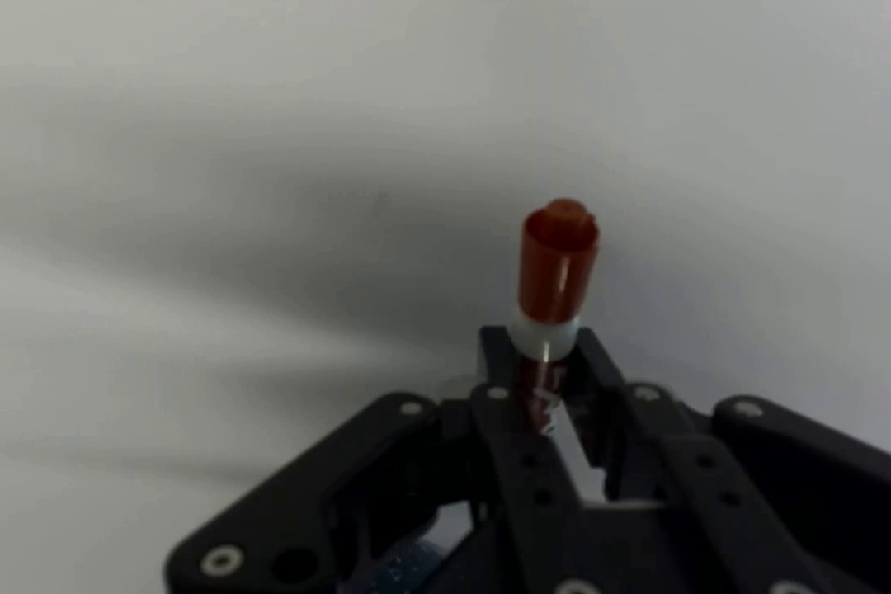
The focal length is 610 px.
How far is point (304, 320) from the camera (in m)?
0.18
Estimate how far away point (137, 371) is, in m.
0.18
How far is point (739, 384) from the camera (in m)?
0.24
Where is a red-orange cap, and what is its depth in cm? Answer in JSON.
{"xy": [559, 232], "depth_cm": 13.5}
